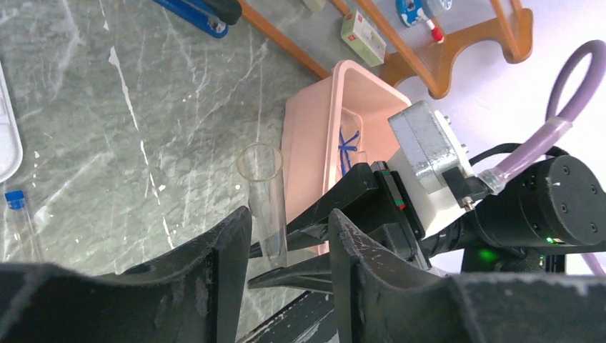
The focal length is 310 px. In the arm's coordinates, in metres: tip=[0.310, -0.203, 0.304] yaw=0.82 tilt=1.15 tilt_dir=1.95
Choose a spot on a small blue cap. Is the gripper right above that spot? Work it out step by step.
Small blue cap: at (16, 196)
Where the gripper would land: (123, 201)
Offset right in the image ≈ -0.095 m
Offset up in the image ≈ 0.004 m
Image right, in the arm's axes = (cos(yaw), sin(yaw)) = (cos(0.82), sin(0.82)) = (0.682, 0.731)
Image up, in the arm's axes = (-sin(yaw), cos(yaw)) = (-0.731, 0.682)
Move = offset right * image right + offset up * image up = -0.095 * (0.682, 0.731) + 0.004 * (-0.731, 0.682) = (-0.068, -0.067) m
Target = tip + move = (0.310, -0.203) + (-0.068, -0.067) = (0.242, -0.270) m
Length of the move = sqrt((-0.068)^2 + (-0.067)^2) = 0.095 m
Lined up (within 0.02 m)? 0.095 >= 0.02, so no
